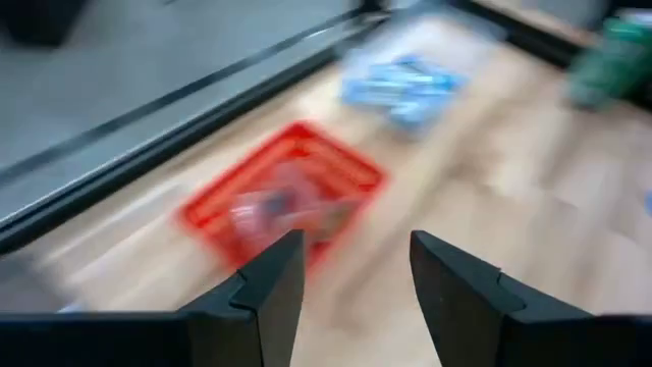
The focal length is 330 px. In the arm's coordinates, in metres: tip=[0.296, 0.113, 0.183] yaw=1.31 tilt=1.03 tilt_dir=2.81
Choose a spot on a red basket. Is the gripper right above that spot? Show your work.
Red basket: at (290, 199)
Going straight down, the gripper lands at: (314, 363)
Offset right in the image ≈ -0.028 m
Offset up in the image ≈ 0.126 m
Image right, in the arm's axes = (cos(yaw), sin(yaw)) = (cos(1.31), sin(1.31)) = (0.258, 0.966)
Image up, in the arm's axes = (-sin(yaw), cos(yaw)) = (-0.966, 0.258)
Move = offset right × image right + offset up × image up = -0.028 × (0.258, 0.966) + 0.126 × (-0.966, 0.258) = (-0.129, 0.005) m
Goal = tip + move = (0.296, 0.113) + (-0.129, 0.005) = (0.167, 0.118) m
Length of the move = √((-0.129)² + 0.005²) = 0.129 m
Lined up (within 0.02 m)? 0.129 ≥ 0.02, so no
